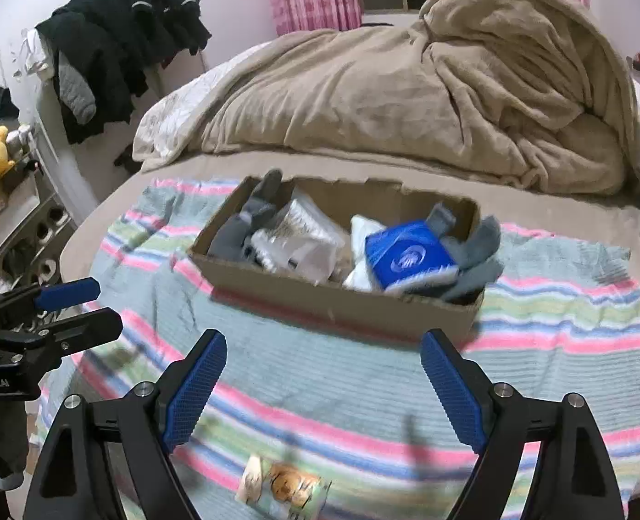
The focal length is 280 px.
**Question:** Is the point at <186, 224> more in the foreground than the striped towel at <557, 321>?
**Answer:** No.

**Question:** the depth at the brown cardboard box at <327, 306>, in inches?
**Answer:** 8.7 in.

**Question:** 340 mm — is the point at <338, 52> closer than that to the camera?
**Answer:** No.

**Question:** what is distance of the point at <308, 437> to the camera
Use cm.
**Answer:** 19.4 cm.

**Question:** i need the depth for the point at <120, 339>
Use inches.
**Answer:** 8.9 in.

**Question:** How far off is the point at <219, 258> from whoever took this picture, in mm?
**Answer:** 266 mm.

